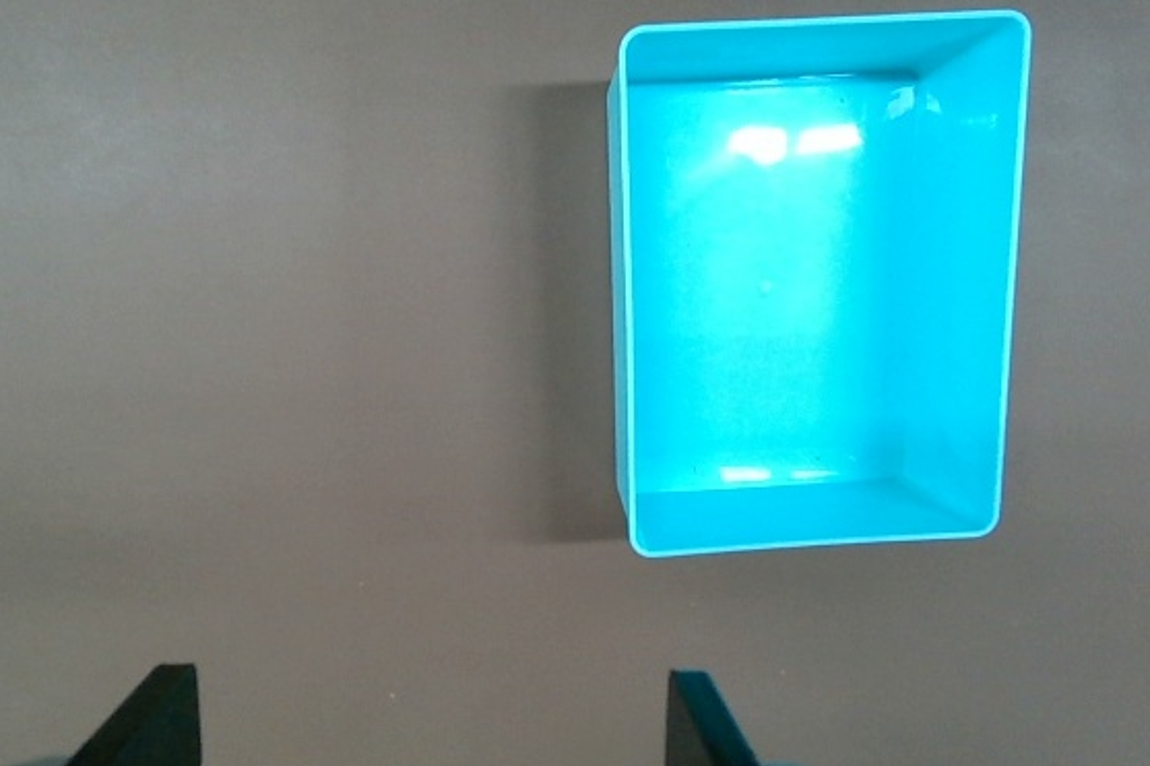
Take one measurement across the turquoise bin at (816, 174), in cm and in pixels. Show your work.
Actual size ~ 32.8 cm
Opposite edges: (817, 19), (830, 543)
Size in pixels = sqrt((830 - 817)**2 + (543 - 19)**2) = 524 px
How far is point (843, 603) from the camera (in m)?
0.64
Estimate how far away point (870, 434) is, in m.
0.61
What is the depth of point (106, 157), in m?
0.56
